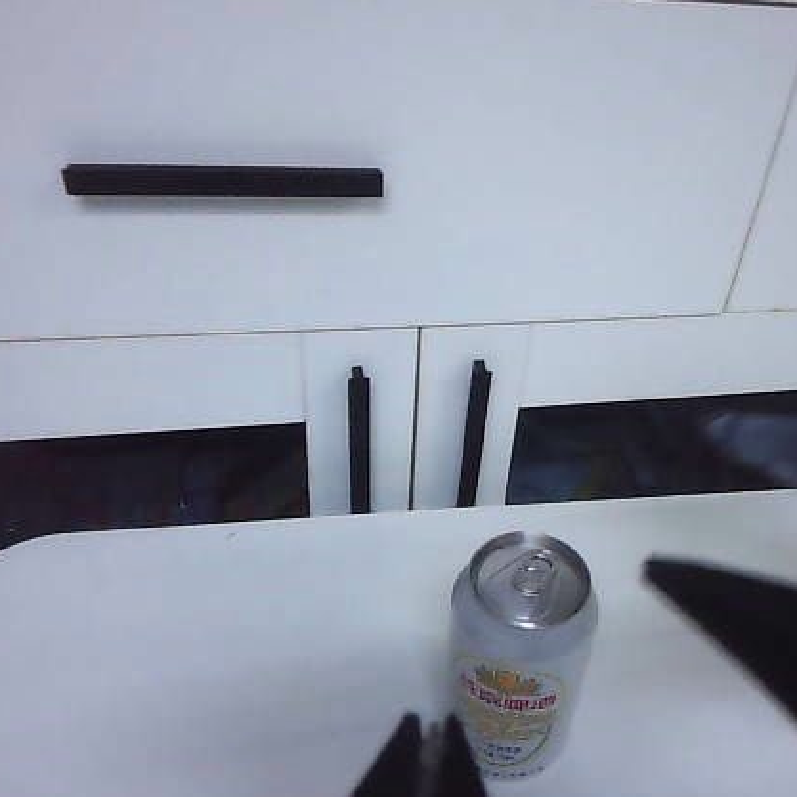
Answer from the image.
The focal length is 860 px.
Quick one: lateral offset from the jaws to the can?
Maybe 1.0 cm right.

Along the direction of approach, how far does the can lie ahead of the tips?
20.1 cm ahead.

